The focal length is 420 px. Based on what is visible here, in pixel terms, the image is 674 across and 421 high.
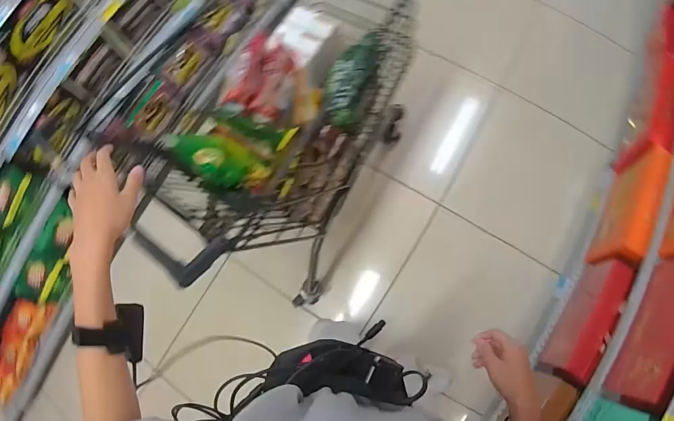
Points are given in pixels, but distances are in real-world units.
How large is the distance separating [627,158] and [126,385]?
5.377 feet

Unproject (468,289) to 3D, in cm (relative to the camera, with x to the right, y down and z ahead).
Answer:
(55.4, 33.7, 167.2)

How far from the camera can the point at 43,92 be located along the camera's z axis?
1.070m

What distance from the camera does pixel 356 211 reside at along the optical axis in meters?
1.552

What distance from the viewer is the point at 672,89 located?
1.130 m

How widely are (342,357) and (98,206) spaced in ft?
1.183

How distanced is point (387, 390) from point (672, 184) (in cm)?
102.7

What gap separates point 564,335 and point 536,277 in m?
0.419

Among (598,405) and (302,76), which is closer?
(598,405)

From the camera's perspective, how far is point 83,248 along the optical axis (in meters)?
0.383

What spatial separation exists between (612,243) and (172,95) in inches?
65.71

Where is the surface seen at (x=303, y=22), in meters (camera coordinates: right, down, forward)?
(-0.096, -0.560, 1.154)

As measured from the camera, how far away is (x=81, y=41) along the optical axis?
3.653ft

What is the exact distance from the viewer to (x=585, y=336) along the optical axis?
1.049 metres

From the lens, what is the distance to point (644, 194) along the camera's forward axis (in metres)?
1.051

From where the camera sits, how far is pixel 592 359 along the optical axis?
3.216 feet

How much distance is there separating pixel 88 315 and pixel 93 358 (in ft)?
0.152

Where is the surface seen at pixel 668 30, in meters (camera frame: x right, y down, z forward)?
(1.479, -0.749, 1.264)

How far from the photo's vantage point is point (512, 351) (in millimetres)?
544
